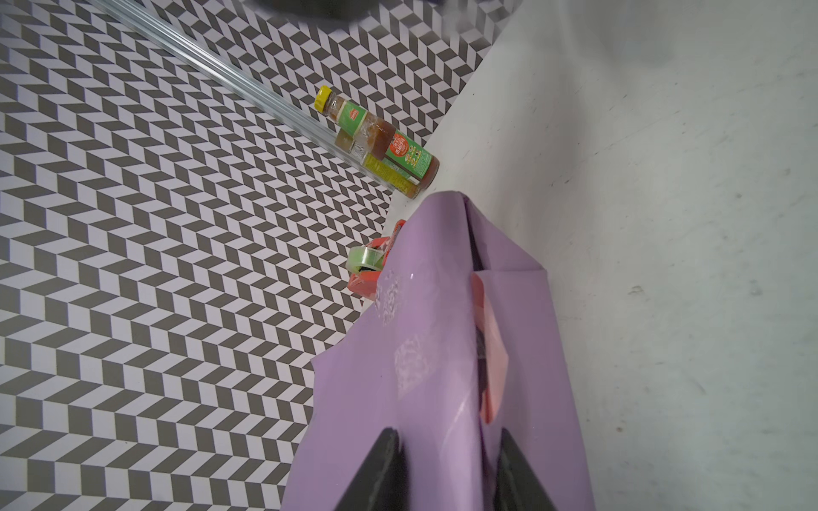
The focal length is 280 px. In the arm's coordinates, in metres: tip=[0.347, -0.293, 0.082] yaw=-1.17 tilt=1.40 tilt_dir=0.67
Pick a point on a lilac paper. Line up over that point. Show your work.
Lilac paper: at (396, 377)
Spot straight below the gripper: (433, 438)
Gap right in the image ≈ -0.011 m
Gap up in the image ≈ 0.022 m
Image right, in the arm's axes = (cos(yaw), sin(yaw)) = (cos(-1.17), sin(-1.17)) = (0.390, -0.921)
Image up, in the arm's axes = (-sin(yaw), cos(yaw)) = (0.921, 0.390)
Move = gap right × image right + gap up × image up = -0.011 × (0.390, -0.921) + 0.022 × (0.921, 0.390) = (0.016, 0.019) m
New position = tip + move = (0.347, -0.293) + (0.016, 0.019) = (0.363, -0.274) m
Length of the move = √(0.016² + 0.019²) = 0.025 m
Lined up to begin with (within 0.02 m)? 0.025 ≥ 0.02, so no
